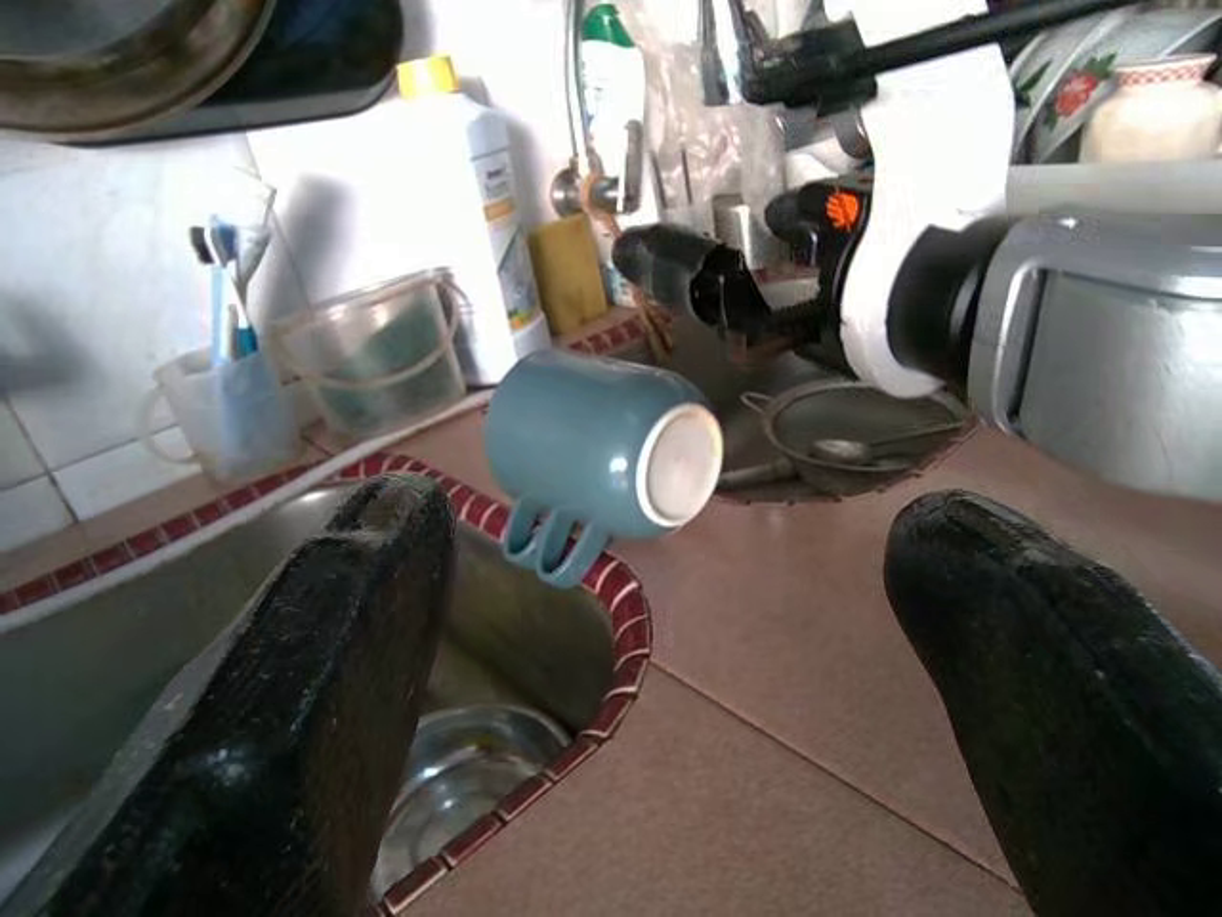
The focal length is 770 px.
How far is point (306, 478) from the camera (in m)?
0.496
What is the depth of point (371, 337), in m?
0.489
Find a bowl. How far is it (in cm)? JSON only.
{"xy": [1156, 33], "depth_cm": 61.6}
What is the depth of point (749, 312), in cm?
25.7
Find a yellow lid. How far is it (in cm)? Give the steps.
Location: (430, 75)
Endpoints: (398, 81), (454, 72)
Size in the image = √((454 − 398)² + (81 − 72)²) = 57 px
Actual size ≈ 3.9 cm
Depth = focal length × actual size ÷ size in the image = 770 × 3.9 ÷ 57 = 52.7 cm
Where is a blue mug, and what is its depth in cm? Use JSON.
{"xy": [608, 447], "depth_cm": 32.7}
